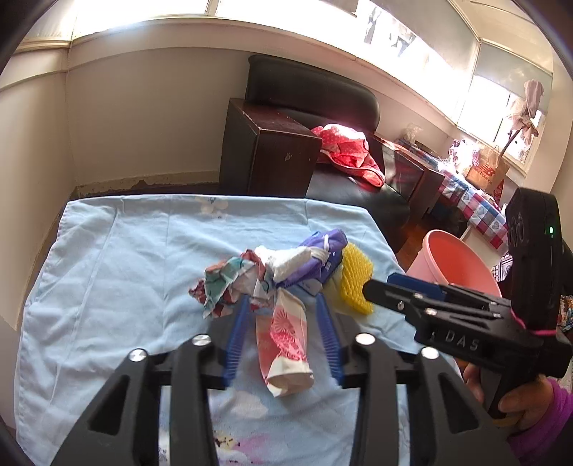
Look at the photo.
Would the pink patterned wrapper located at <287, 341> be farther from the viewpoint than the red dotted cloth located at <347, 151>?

No.

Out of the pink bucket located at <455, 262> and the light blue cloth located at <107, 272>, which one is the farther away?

pink bucket

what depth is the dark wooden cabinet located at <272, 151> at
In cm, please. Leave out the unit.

52.8

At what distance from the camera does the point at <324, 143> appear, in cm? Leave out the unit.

83.8

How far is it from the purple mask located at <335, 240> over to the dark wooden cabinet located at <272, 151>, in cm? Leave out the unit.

37.8

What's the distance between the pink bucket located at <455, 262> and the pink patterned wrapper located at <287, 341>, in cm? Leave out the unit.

44.3

